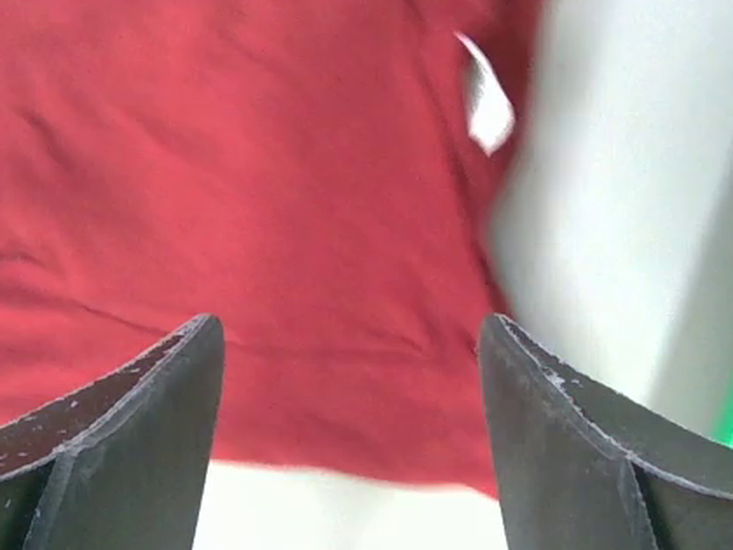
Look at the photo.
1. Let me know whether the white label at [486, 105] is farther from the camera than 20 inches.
no
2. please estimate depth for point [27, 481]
roughly 2.6 inches
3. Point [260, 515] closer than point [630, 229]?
no
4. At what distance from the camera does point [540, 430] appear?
roughly 4.0 inches
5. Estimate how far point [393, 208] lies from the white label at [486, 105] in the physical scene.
roughly 2.1 inches
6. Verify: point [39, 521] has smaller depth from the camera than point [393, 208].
yes
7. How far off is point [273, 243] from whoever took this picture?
roughly 11.3 inches
